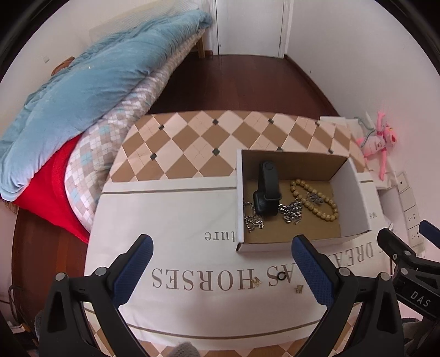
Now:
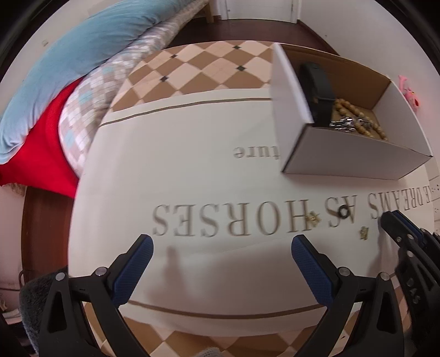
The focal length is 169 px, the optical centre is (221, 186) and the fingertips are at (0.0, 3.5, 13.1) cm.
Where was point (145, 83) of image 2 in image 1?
[137, 157]
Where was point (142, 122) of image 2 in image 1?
[137, 200]
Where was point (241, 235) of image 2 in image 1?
[208, 290]
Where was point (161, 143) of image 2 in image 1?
[153, 223]
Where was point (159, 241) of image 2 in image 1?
[156, 291]
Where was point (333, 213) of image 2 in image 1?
[273, 276]
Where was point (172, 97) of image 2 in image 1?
[160, 180]
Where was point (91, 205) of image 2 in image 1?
[103, 260]
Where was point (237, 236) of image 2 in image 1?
[205, 290]
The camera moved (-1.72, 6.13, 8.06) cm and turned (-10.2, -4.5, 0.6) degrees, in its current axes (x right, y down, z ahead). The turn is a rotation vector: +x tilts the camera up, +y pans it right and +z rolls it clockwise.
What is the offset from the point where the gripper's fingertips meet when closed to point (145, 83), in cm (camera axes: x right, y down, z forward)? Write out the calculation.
Match in image 1: (137, 157)
Lens distortion: too large to triangulate
Depth ≈ 22.3 cm
Right of the camera ≈ -12.7 cm
Down from the camera ≈ -17.3 cm
From the fingertips = (right, down, depth) - fingertips = (-12.7, -17.3, 22.3) - (0.0, 3.5, 13.1) = (-12.7, -20.8, 9.2) cm
Would the fingertips close on that exact spot? no
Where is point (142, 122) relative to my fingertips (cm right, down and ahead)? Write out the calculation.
Match in image 1: (137, 200)
Lens distortion: too large to triangulate
Depth ≈ 19.1 cm
Right of the camera ≈ -10.3 cm
Down from the camera ≈ -8.3 cm
From the fingertips = (right, down, depth) - fingertips = (-10.3, -8.3, 19.1) - (0.0, 3.5, 13.1) = (-10.3, -11.8, 6.0) cm
Would the fingertips close on that exact spot? no
